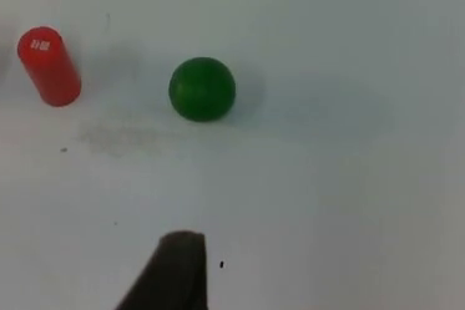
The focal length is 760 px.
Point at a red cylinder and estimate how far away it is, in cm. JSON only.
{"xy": [44, 56], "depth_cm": 47.8}
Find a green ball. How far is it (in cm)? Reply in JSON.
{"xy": [202, 90], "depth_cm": 49.2}
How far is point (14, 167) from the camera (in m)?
0.507
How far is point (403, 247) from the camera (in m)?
0.474
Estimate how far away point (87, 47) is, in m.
0.552
